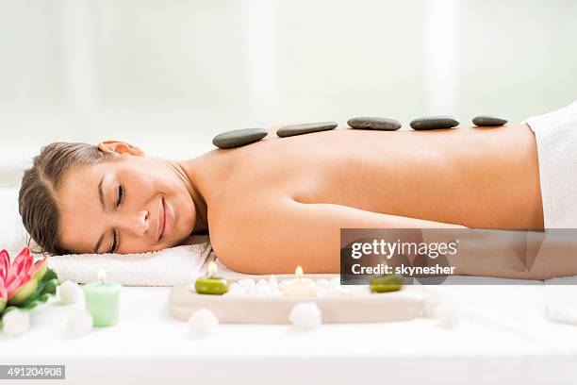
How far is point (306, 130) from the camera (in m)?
1.966
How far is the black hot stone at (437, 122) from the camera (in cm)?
193.7
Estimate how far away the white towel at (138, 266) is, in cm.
177.9
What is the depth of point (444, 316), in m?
1.549
